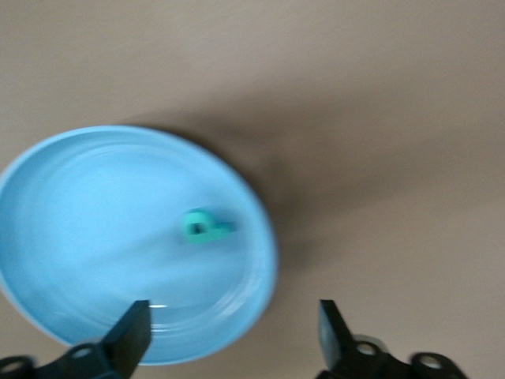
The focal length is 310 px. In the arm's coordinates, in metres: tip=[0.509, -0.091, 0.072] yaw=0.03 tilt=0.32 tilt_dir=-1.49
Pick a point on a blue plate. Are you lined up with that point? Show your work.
Blue plate: pixel (95, 237)
Spot straight below the gripper: (239, 243)
Error right in the picture ≈ -0.107 m
Error up in the picture ≈ 0.004 m
Picture right, in the arm's axes = (cos(yaw), sin(yaw)) = (cos(0.03), sin(0.03)) = (1.000, 0.030)
Picture up, in the arm's axes = (-sin(yaw), cos(yaw)) = (-0.030, 1.000)
Move = error right * picture right + error up * picture up = -0.107 * (1.000, 0.030) + 0.004 * (-0.030, 1.000) = (-0.107, 0.001) m
Goal = tip + move = (0.509, -0.091) + (-0.107, 0.001) = (0.402, -0.090) m
Length of the move = sqrt((-0.107)^2 + 0.001^2) = 0.107 m
Lined up (within 0.02 m)? 0.107 >= 0.02, so no
